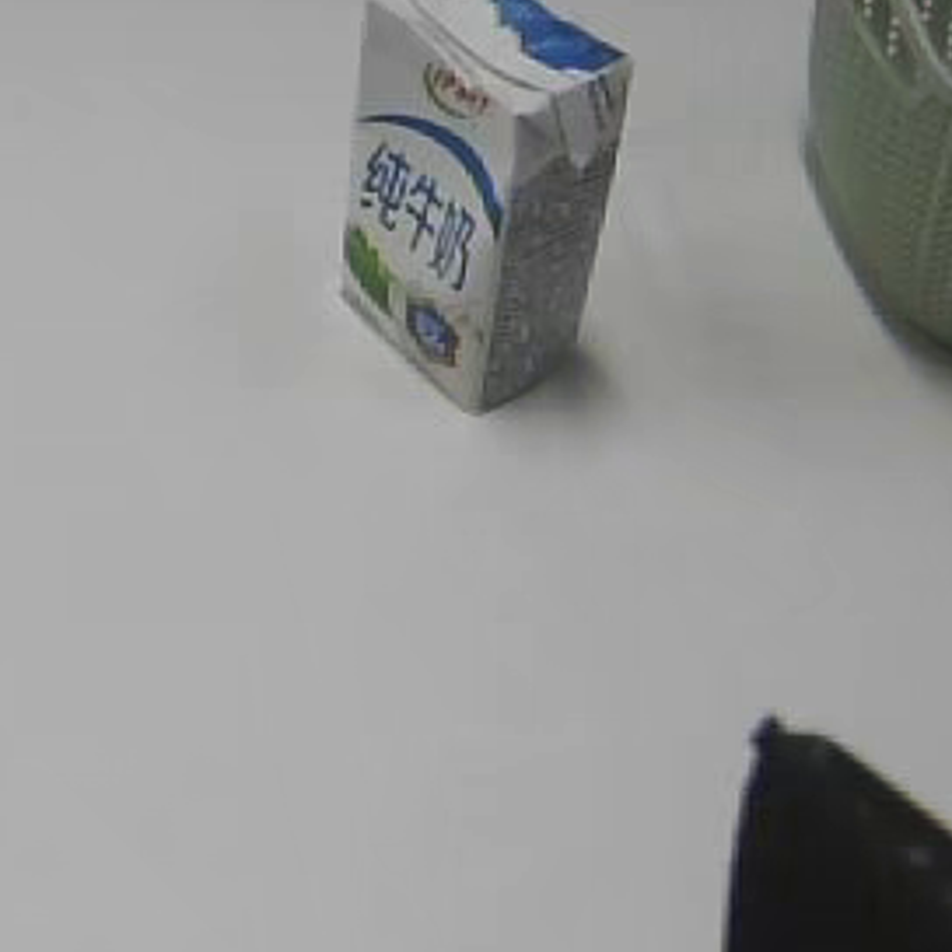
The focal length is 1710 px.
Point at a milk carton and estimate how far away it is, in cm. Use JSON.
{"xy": [491, 103], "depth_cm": 43.0}
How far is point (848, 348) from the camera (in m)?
0.513
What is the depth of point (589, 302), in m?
0.527
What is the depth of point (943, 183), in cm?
46.2
